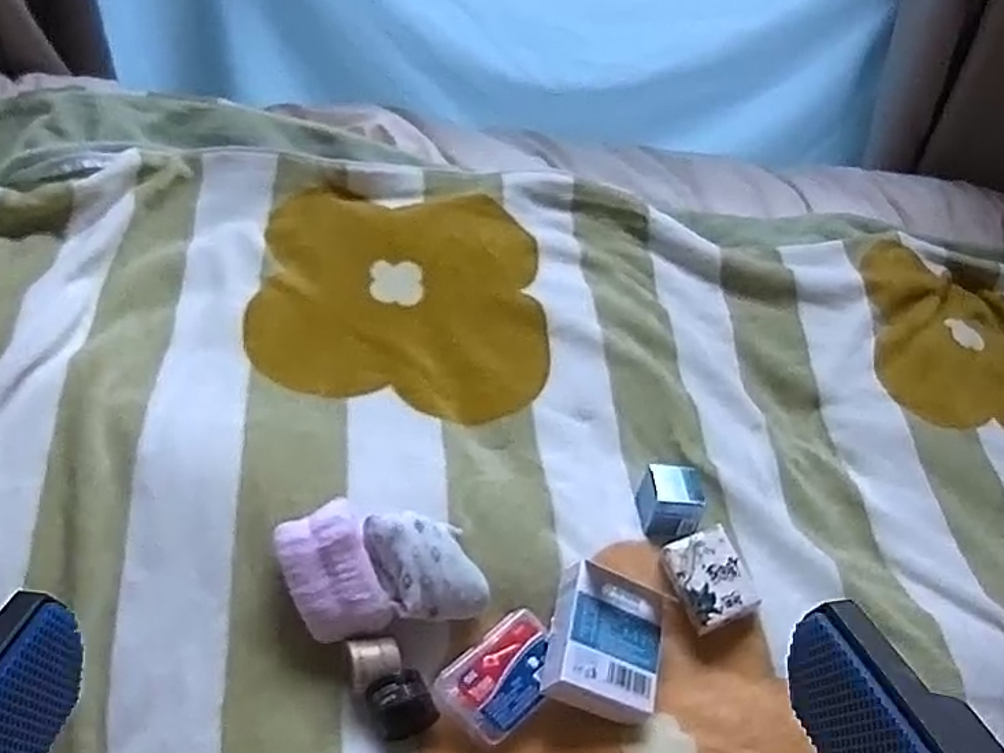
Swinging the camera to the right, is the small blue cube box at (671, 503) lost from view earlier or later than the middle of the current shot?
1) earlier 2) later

2) later

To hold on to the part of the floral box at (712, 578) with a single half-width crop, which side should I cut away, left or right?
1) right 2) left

2) left

